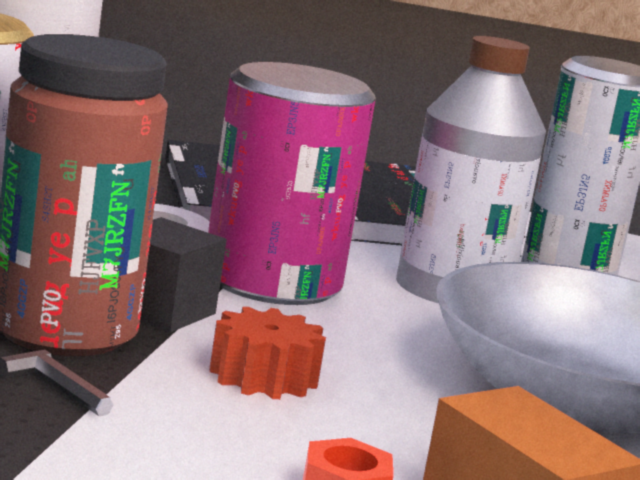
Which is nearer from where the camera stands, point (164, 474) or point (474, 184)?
point (164, 474)

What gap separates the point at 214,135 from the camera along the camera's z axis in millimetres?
1069

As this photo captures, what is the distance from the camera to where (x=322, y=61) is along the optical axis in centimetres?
140.4

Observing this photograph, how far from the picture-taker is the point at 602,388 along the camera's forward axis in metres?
0.62

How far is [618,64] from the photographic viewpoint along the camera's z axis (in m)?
0.80

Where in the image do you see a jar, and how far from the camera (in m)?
(79, 192), 0.625 m

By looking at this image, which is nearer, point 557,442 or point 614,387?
point 557,442

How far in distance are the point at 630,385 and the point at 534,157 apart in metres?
0.20

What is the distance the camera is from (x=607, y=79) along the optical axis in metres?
0.77

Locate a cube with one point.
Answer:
(181, 275)

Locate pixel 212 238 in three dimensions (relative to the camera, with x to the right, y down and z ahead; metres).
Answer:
(-0.051, -0.001, 0.715)

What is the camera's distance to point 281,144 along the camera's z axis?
2.386ft

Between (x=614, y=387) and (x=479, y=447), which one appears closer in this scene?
(x=479, y=447)

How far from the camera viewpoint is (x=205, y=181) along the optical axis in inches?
35.45

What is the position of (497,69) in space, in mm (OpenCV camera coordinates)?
(92, -88, 773)

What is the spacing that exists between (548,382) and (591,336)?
0.13 meters

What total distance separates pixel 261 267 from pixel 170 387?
0.12 m

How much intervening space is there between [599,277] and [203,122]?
427 mm

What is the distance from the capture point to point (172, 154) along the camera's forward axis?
3.109 feet
